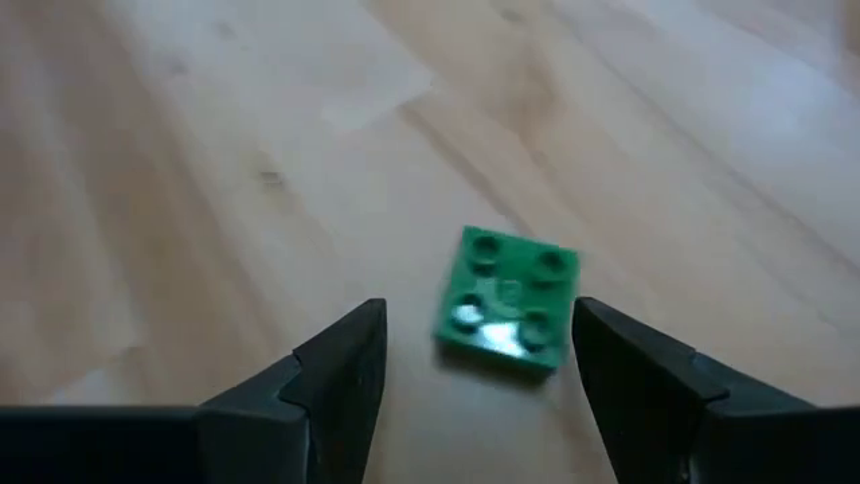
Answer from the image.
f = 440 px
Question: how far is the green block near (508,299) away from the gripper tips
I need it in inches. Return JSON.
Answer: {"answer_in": 0.3}

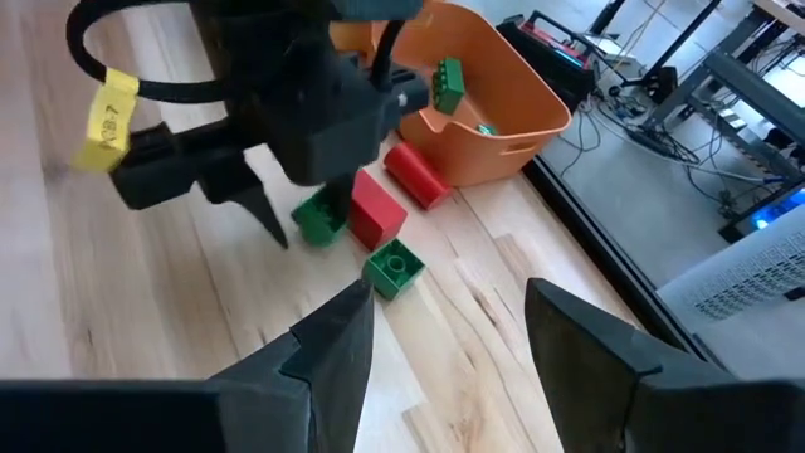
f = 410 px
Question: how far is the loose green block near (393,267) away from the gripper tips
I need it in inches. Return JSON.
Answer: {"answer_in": 7.6}

